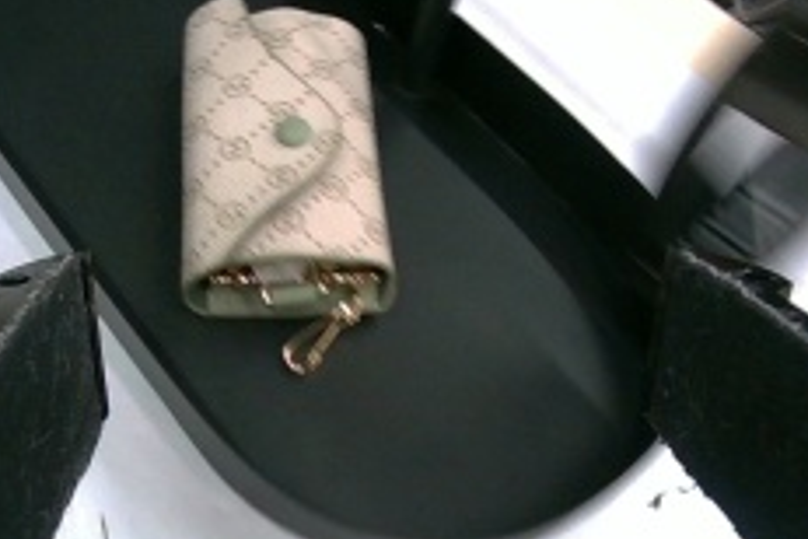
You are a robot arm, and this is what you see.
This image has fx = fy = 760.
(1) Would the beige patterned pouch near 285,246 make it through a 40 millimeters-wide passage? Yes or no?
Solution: No.
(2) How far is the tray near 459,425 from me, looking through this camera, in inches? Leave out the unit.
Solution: 8.5
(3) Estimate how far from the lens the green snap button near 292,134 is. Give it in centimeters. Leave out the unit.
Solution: 21.8
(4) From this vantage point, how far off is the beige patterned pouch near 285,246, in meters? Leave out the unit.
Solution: 0.209
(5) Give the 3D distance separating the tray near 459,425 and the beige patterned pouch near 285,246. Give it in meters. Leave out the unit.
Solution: 0.070
